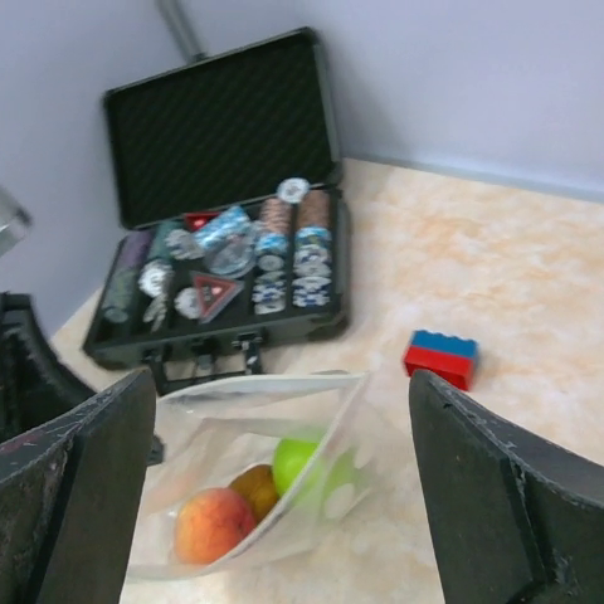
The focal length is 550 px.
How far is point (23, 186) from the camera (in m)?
0.753
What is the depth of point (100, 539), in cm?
10.3
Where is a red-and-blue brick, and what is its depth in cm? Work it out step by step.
Location: (441, 356)
Edges: (406, 348), (476, 367)
Apparent size = sqrt((476 - 406)^2 + (367 - 348)^2) = 73 px
Actual size: about 6.7 cm
Distance from the camera = focal length * actual size / apparent size = 550 * 6.7 / 73 = 50.5 cm
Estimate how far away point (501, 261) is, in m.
0.609
